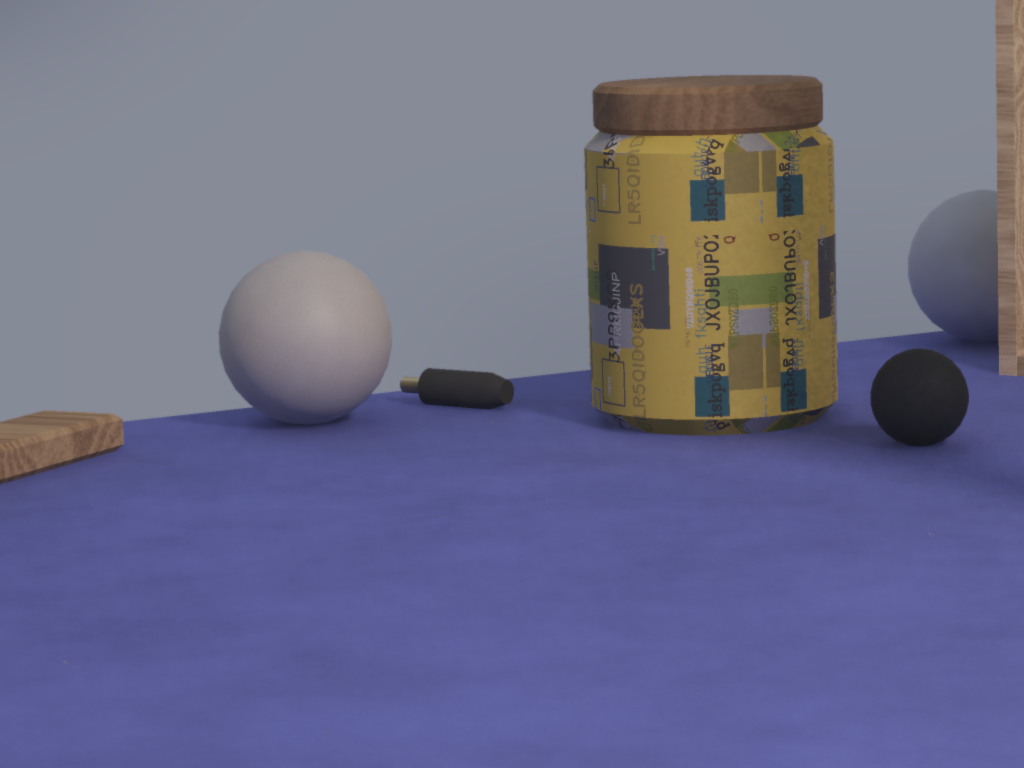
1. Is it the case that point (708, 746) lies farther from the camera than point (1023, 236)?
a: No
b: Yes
a
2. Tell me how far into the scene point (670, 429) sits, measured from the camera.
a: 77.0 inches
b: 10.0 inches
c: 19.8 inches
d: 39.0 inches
d
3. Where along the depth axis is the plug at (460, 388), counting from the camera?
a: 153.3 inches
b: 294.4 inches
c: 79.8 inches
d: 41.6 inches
d
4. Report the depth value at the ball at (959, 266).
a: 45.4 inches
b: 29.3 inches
a
